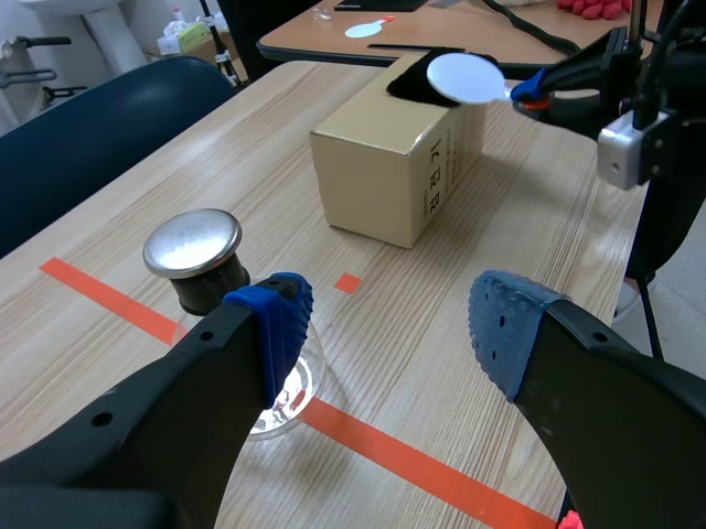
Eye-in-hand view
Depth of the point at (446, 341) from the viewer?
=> 33.3 centimeters.
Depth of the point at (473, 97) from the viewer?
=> 37.5 centimeters.
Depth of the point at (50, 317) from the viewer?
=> 41.4 centimeters.
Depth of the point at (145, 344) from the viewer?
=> 37.4 centimeters.
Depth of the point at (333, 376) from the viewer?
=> 32.7 centimeters.
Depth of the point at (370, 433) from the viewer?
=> 29.3 centimeters.
